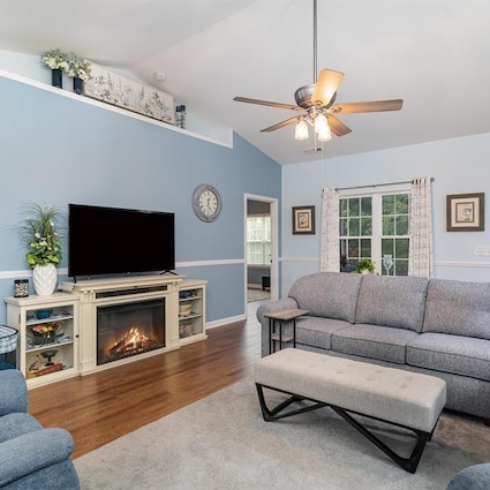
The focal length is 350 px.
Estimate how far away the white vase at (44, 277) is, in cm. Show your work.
Edge pixels: (47, 263), (47, 296)
Physical size ≈ 30.8 cm
Size in the image = 296 - 263 = 33 px
Depth = focal length × physical size / size in the image = 350 × 30.8 / 33 = 326.7 cm
